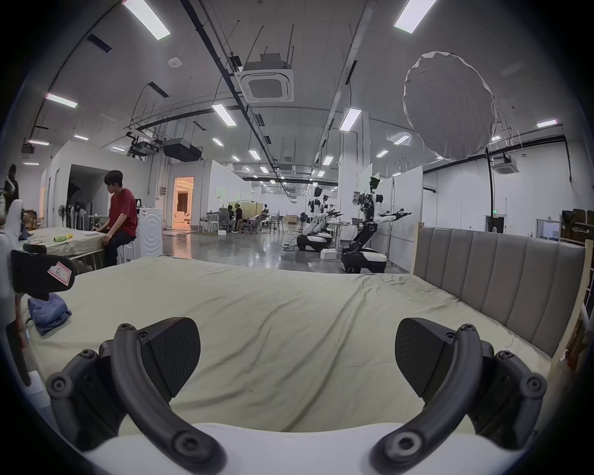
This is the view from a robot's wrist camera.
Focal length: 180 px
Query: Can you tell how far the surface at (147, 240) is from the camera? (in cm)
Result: 210.8cm.
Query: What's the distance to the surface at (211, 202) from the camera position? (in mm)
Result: 6846mm.
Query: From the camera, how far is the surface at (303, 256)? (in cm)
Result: 375.0cm.
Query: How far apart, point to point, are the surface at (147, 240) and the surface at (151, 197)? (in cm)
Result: 565.6cm.
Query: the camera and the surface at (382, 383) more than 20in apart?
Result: Nope.
